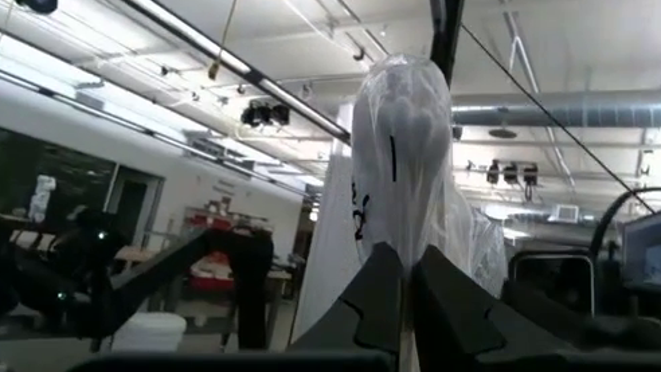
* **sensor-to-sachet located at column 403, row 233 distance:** 10 cm
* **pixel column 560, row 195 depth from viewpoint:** 514 cm
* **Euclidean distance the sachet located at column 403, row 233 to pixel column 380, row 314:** 4 cm
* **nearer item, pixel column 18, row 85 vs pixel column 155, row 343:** pixel column 155, row 343
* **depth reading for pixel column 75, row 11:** 449 cm
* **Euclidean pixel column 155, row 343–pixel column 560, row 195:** 465 cm
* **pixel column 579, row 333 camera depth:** 16 cm
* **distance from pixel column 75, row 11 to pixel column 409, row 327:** 536 cm
